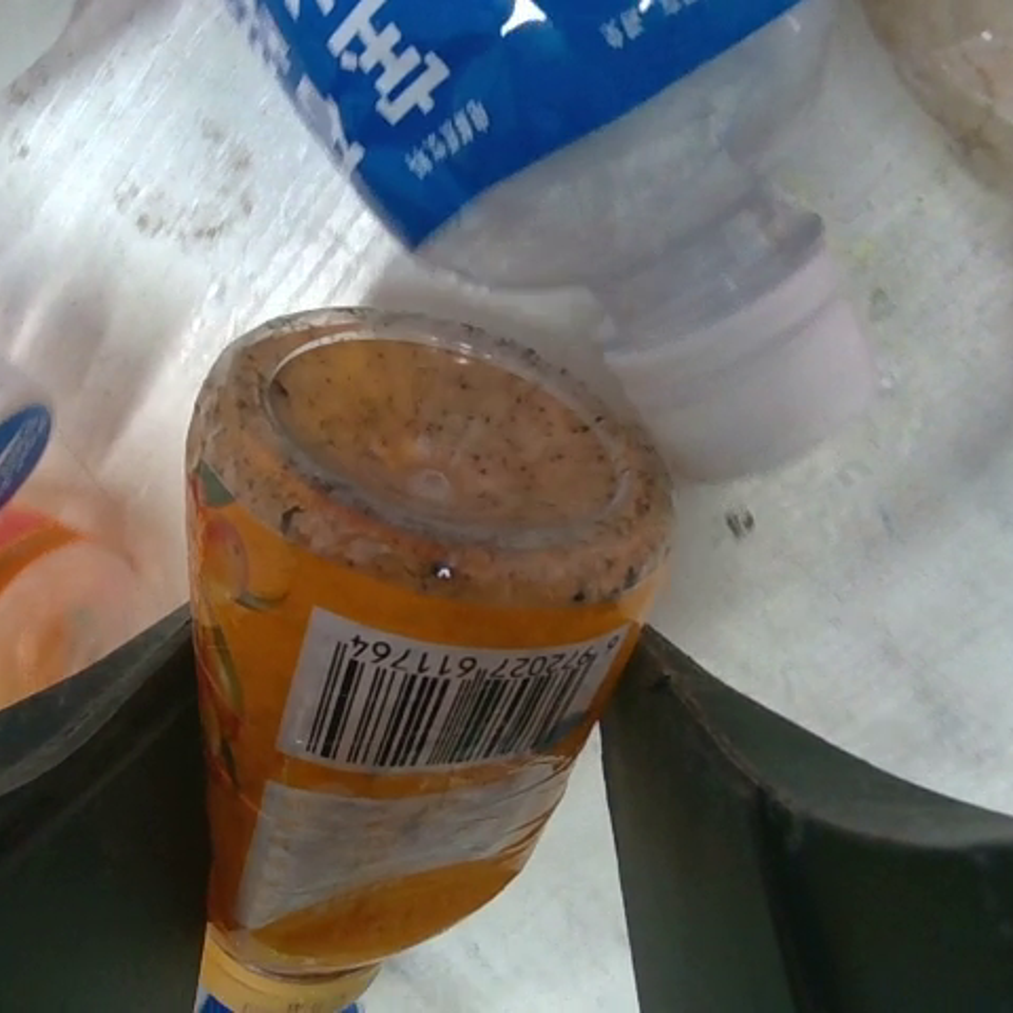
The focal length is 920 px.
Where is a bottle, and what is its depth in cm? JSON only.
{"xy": [429, 515], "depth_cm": 9.8}
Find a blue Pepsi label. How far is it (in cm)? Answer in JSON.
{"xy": [1, 463], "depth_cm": 14.0}
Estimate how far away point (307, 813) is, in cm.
11.1
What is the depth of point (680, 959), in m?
0.10
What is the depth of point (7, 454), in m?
0.14
